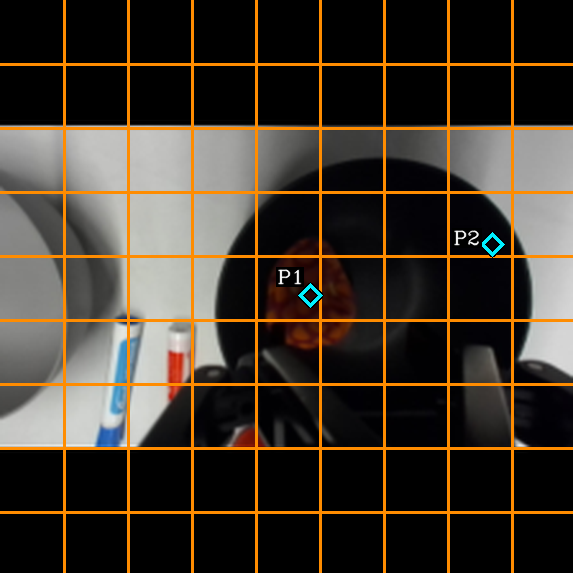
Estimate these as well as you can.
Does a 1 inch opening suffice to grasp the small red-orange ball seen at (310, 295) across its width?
no
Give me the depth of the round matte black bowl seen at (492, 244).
around 6.9 inches
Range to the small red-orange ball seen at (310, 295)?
around 8.0 inches
